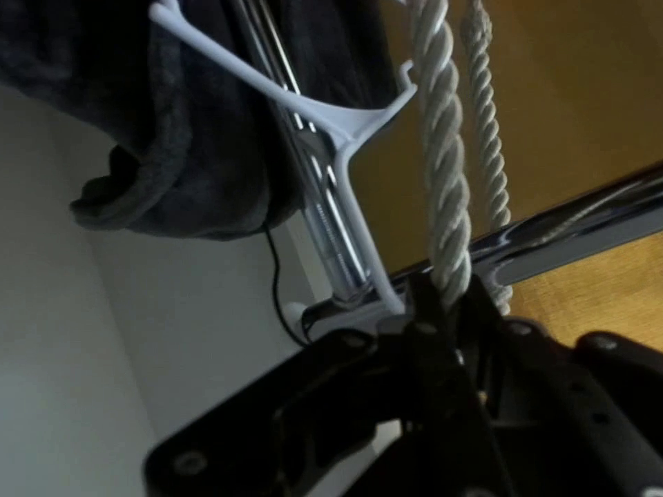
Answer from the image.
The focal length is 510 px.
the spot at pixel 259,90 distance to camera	252 mm
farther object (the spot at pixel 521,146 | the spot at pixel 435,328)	The spot at pixel 521,146
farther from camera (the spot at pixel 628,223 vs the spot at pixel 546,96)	The spot at pixel 546,96
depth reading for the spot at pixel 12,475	1102 mm
